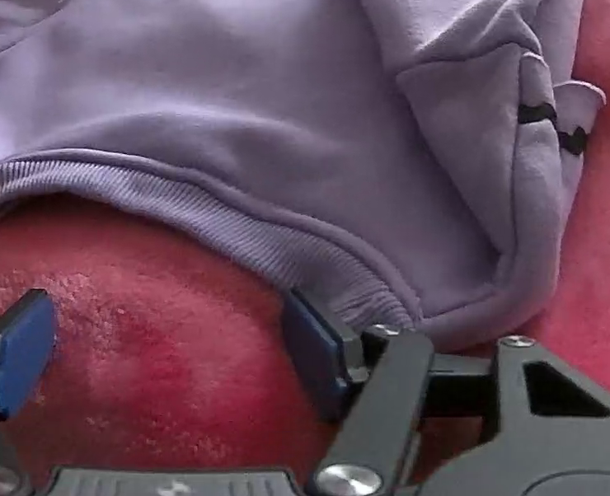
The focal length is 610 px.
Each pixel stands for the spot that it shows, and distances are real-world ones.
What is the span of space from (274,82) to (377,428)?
0.179m

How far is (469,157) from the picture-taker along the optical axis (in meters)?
0.164

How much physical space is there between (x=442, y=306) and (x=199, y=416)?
0.061 metres

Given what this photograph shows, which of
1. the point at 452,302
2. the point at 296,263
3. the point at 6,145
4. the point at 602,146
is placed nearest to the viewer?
the point at 452,302

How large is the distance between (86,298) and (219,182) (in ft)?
0.185

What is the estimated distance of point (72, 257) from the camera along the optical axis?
179mm

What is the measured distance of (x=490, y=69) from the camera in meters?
0.171

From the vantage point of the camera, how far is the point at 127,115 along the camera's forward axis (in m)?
0.225

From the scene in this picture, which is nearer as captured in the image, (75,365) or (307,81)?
(75,365)

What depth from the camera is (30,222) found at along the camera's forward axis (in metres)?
0.195

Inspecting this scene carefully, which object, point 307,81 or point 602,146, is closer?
point 602,146

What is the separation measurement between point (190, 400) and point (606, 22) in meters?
0.227

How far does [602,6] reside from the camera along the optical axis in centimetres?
24.4

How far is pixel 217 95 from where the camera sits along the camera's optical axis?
0.233 meters

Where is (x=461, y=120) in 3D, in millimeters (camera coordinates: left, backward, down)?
(-46, -171, -35)

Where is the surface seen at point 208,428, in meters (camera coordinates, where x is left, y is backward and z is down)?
(0.020, -0.134, 0.041)

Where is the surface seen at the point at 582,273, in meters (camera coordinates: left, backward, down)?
(-0.076, -0.154, 0.009)

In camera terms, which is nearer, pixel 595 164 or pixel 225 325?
pixel 225 325

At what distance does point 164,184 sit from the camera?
199mm

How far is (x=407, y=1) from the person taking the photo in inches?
8.64

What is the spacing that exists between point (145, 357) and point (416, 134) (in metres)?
0.107

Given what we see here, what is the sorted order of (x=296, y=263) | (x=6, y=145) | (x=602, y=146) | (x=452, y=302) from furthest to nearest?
(x=6, y=145) → (x=602, y=146) → (x=296, y=263) → (x=452, y=302)

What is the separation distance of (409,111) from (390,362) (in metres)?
0.129
